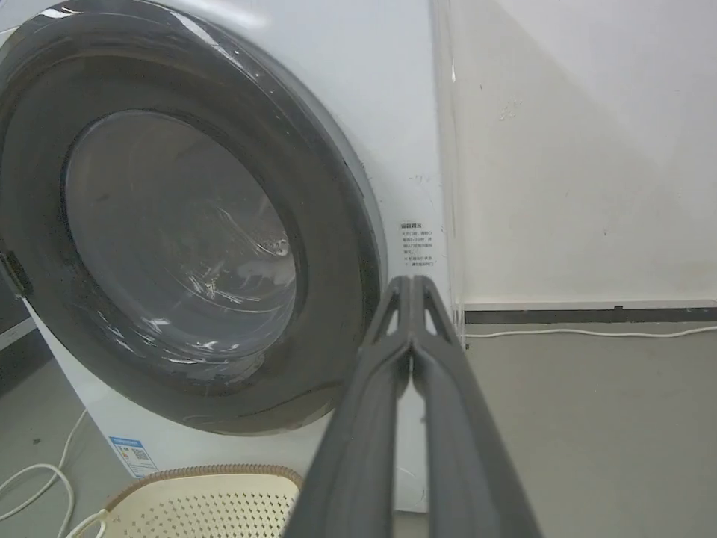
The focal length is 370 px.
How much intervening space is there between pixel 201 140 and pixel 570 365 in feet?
2.798

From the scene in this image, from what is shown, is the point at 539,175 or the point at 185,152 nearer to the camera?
the point at 185,152

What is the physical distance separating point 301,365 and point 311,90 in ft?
0.913

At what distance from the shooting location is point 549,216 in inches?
32.35

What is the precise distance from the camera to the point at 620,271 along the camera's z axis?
82.8 centimetres

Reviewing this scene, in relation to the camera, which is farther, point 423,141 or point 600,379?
point 600,379

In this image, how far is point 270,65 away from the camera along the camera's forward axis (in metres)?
0.299

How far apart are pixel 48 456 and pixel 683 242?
1.528 meters

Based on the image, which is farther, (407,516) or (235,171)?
(407,516)

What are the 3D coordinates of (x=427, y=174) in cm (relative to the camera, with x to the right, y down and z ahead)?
(6.1, -8.5, 32.5)

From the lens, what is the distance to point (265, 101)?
0.295 metres

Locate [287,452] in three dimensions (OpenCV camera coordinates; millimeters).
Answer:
(-106, 274, 559)

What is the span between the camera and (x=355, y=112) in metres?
0.323

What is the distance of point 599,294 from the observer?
866mm

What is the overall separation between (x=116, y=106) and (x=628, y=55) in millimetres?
859

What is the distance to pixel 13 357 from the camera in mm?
1215

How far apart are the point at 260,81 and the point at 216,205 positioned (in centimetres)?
19.1

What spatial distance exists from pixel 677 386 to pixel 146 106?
1.005m

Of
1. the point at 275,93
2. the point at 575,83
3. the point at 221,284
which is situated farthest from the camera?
the point at 575,83

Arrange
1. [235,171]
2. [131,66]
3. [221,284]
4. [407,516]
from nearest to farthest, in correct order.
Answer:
[131,66] < [235,171] < [221,284] < [407,516]

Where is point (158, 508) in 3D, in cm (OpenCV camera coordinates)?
(-29.9, 35.8, 56.7)

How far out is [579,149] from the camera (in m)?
0.745

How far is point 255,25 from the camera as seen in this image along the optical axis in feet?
1.034
